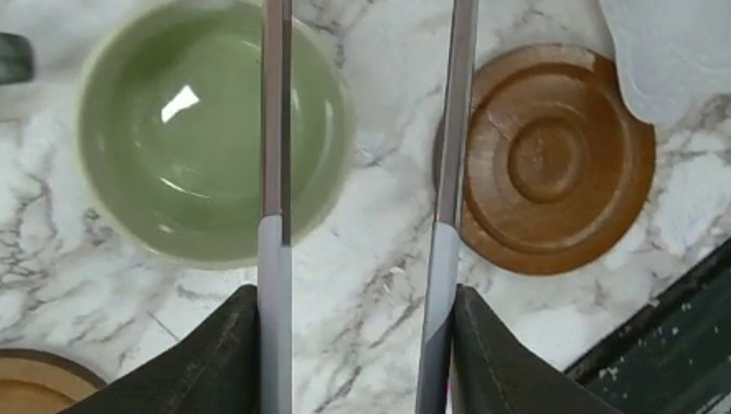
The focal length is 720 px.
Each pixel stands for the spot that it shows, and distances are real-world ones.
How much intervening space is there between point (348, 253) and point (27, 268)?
13.7cm

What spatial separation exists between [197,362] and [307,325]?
9.24 inches

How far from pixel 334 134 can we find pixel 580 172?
0.147 metres

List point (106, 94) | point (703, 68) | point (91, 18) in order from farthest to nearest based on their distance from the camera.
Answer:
point (703, 68) → point (91, 18) → point (106, 94)

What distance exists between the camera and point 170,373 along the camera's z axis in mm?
97

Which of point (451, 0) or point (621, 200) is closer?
point (451, 0)

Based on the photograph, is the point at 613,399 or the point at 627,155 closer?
the point at 627,155

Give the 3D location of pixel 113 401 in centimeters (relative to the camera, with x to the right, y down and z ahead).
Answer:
(-3.1, 2.4, 8.8)

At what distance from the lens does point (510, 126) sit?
32.6 cm

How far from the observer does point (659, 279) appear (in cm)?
36.6

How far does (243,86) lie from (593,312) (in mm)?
207

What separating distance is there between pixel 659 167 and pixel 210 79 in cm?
22.2

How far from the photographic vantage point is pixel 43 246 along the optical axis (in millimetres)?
305

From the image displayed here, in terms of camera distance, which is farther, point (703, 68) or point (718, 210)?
point (718, 210)

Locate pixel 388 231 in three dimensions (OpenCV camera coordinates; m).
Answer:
(0.011, 0.011, 0.333)

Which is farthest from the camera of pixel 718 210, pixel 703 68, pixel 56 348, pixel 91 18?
pixel 718 210

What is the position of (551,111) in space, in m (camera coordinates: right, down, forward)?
(0.087, -0.045, 0.330)

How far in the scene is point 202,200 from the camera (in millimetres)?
305

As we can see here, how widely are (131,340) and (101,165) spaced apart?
12.0cm

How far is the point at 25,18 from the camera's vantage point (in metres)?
0.289

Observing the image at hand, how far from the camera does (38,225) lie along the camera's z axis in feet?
0.995

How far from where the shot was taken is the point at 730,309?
1.241 ft

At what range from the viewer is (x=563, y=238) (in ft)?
1.120
